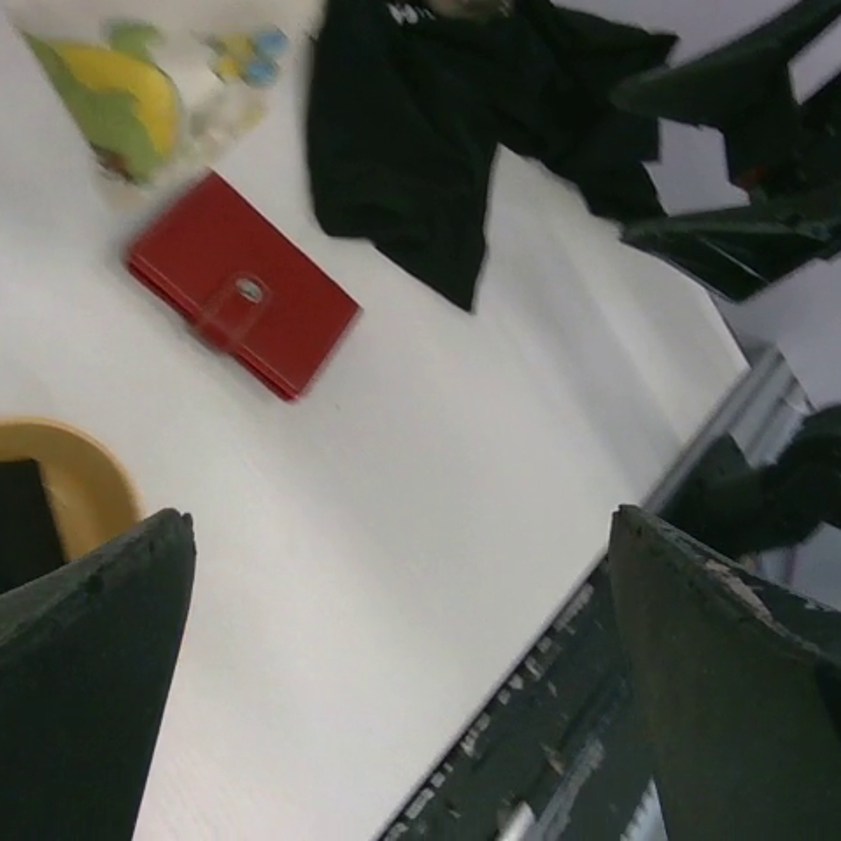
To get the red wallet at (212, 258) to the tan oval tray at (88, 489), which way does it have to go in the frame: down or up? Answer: down
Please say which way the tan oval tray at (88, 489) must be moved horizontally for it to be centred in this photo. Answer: right
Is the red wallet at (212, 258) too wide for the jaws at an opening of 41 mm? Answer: yes
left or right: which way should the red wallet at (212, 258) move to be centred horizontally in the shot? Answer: right
